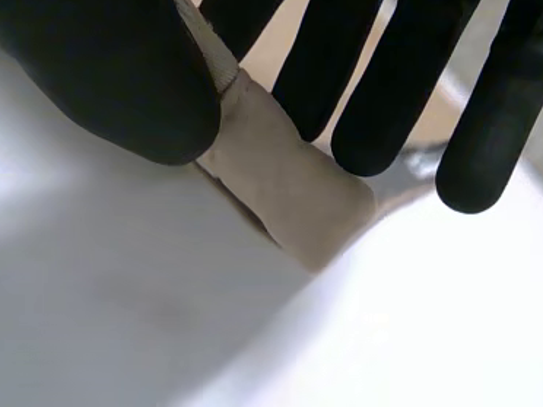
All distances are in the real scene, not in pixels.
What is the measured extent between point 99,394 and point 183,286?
0.048 metres

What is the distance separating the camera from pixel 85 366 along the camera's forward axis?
171 millimetres

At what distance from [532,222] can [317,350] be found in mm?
336

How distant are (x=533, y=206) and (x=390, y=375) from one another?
1.119ft

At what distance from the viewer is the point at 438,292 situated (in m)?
0.315

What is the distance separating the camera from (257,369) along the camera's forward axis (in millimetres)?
209

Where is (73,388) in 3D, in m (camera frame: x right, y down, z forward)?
(-0.056, 0.053, 0.166)

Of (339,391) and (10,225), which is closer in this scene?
(10,225)

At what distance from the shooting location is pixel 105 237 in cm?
19.7

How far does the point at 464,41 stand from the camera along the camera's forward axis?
1.962 feet

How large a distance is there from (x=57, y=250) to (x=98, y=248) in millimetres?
13

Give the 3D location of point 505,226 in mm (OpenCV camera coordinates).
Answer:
(183, 18, 443)

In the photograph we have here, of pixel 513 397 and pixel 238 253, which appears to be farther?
pixel 513 397

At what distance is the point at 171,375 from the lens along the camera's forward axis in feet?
0.613

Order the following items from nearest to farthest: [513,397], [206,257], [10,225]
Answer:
[10,225]
[206,257]
[513,397]

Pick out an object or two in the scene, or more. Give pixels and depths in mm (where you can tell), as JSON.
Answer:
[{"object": "worktop", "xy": [123, 401], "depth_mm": 173}, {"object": "trousers", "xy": [289, 190]}]

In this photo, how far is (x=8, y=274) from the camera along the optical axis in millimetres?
172

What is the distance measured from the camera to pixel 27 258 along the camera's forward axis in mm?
178
